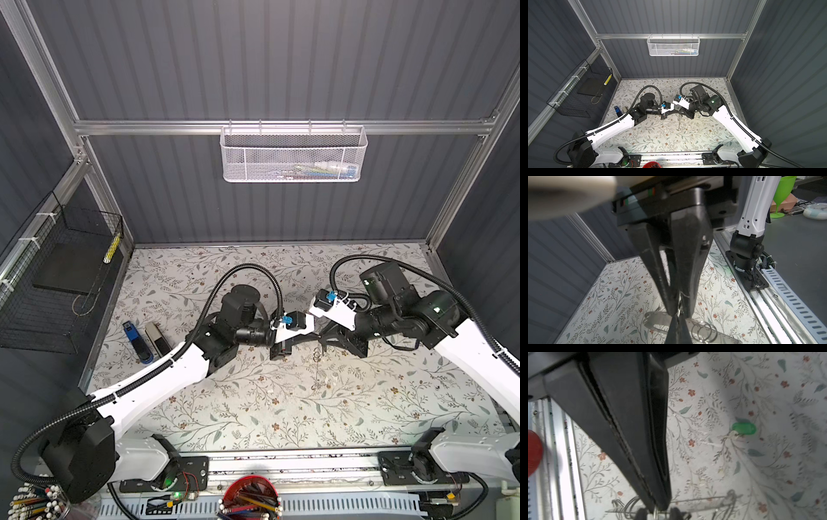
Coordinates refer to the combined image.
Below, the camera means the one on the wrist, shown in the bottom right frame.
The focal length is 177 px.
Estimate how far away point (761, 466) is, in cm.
33.8
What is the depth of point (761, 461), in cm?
34.1
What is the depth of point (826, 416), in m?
0.356
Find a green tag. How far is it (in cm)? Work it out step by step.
Pixel: (743, 428)
Endpoints: (731, 428), (756, 429)
Size in pixels = sqrt((756 - 731)^2 + (429 - 428)^2) = 25 px
True size ≈ 5.0 cm
Depth = focal length * true size / size in pixels = 177 * 5.0 / 25 = 35.4 cm
